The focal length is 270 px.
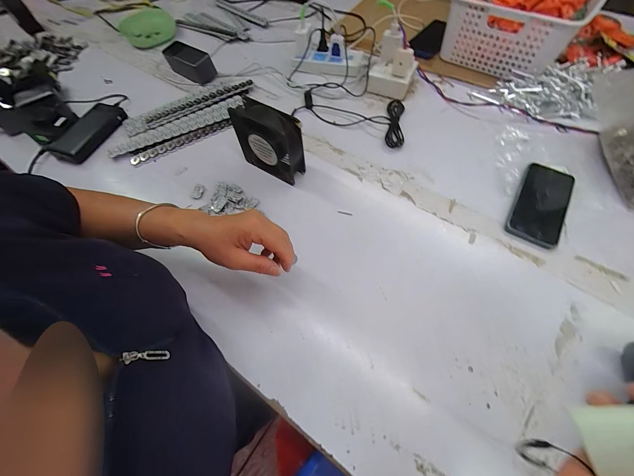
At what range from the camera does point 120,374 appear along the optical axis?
215 millimetres

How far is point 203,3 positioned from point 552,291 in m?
1.149

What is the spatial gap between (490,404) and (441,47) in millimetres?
763

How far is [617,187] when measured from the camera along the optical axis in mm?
463

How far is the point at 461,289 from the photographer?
1.261 feet

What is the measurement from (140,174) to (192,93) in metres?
0.236

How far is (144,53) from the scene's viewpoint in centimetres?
71.0

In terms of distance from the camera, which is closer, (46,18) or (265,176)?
(265,176)

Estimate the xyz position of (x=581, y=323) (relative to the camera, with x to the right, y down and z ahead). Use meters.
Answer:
(0.358, 0.115, 0.364)

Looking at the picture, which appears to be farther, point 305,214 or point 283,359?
point 305,214

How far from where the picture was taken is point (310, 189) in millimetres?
485

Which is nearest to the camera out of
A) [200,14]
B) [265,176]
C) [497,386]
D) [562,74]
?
[497,386]

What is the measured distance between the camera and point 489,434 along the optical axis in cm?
30.6

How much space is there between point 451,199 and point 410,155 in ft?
0.381

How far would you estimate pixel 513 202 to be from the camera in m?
0.455

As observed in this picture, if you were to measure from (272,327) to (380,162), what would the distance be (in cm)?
35.5

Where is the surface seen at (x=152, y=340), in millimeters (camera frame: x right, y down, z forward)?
(-152, 95, 250)

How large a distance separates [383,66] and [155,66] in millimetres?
562

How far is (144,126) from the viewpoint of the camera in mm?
568

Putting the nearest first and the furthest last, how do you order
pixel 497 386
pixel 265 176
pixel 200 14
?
pixel 497 386 → pixel 265 176 → pixel 200 14

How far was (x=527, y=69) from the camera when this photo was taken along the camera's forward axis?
1.911 feet

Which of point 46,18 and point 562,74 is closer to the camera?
point 562,74

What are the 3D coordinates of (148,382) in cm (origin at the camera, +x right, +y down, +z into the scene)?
(-14.5, 12.4, 23.1)
